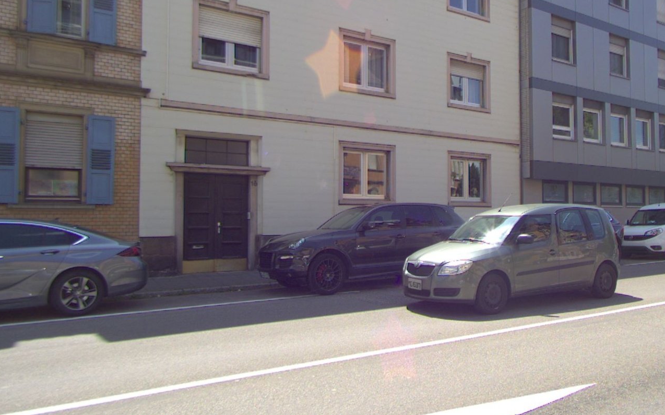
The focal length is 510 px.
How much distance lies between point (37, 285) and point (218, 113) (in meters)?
6.02

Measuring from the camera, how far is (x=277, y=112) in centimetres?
1333

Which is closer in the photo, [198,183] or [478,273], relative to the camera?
[478,273]

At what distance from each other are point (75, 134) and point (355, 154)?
880 cm

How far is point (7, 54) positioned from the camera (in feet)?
35.7

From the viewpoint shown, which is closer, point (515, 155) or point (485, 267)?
point (485, 267)

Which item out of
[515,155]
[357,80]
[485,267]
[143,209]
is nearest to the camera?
[485,267]

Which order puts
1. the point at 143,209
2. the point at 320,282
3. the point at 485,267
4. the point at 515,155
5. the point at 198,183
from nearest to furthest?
1. the point at 485,267
2. the point at 320,282
3. the point at 143,209
4. the point at 198,183
5. the point at 515,155

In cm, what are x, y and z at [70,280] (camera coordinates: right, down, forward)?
(-386, 103, 810)

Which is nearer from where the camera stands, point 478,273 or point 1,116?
point 478,273

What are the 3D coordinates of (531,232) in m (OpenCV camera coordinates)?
(3.21, 0.40, 8.01)

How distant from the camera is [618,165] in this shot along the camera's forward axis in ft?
64.6

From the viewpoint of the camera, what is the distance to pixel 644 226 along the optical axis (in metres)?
15.5

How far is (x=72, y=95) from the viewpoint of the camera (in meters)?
11.4

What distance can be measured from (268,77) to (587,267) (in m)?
8.81

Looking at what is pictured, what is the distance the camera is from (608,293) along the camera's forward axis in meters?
8.51

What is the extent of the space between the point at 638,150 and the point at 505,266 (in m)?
16.8

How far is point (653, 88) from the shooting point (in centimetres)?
2095

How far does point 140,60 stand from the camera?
11.9 metres

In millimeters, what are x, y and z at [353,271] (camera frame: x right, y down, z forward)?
(423, 1182, 9943)

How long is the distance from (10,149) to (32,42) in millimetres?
2159

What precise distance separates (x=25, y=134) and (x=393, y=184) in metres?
8.97

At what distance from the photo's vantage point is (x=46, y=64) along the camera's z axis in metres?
11.1
